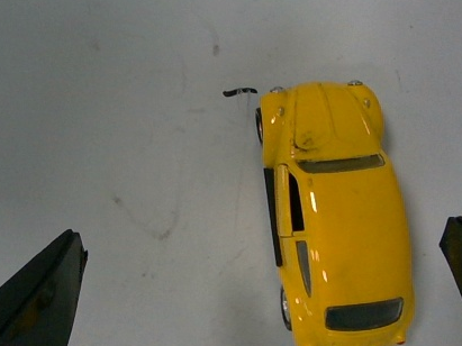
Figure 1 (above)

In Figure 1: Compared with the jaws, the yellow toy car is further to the right in the image.
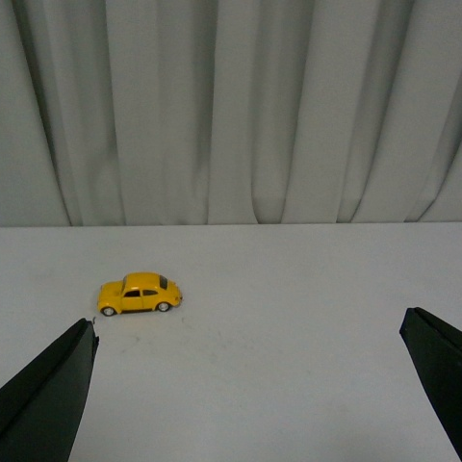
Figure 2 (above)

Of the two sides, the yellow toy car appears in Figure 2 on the left.
